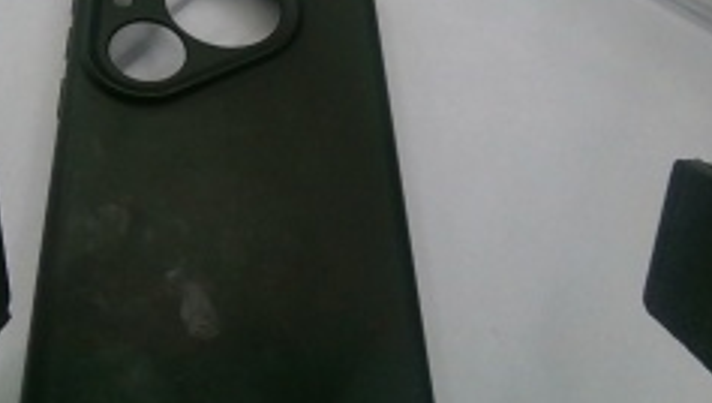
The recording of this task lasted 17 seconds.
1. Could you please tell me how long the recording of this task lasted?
17 seconds
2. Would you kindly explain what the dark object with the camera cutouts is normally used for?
It is normally used to protect a phone from scratches and knocks.
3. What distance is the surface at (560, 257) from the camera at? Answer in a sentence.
I'd estimate 0.169 m.
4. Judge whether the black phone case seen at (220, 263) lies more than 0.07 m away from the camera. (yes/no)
Yes
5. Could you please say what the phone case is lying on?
A plain white surface
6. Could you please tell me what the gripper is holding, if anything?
The gripper does not appear to be holding anything.
